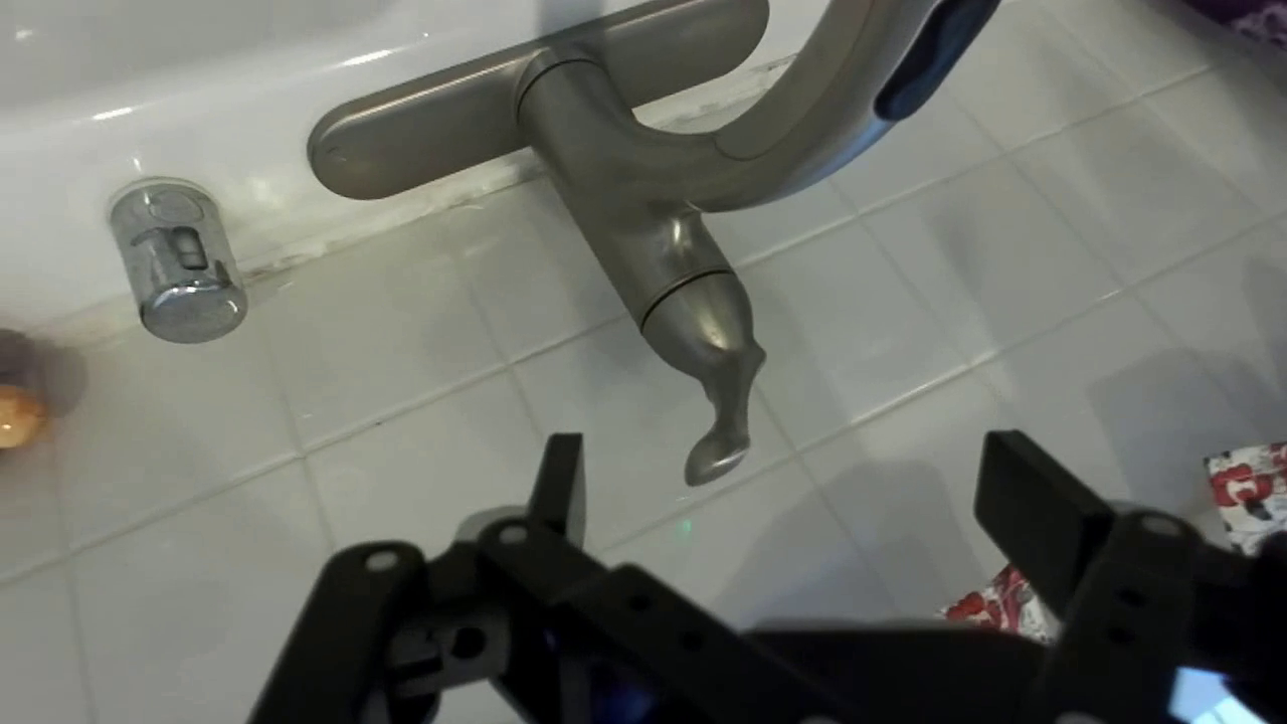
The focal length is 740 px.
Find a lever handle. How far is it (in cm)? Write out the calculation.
Position in the image: (699, 325)
Opposite edges: (686, 282), (738, 463)
Size in pixels = sqrt((738 - 686)**2 + (463 - 282)**2) = 188 px
True size ~ 8.1 cm
Distance = focal length * true size / size in pixels = 740 * 8.1 / 188 = 31.9 cm
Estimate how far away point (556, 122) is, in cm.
35.7
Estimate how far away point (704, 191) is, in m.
0.269
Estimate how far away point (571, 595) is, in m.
0.093
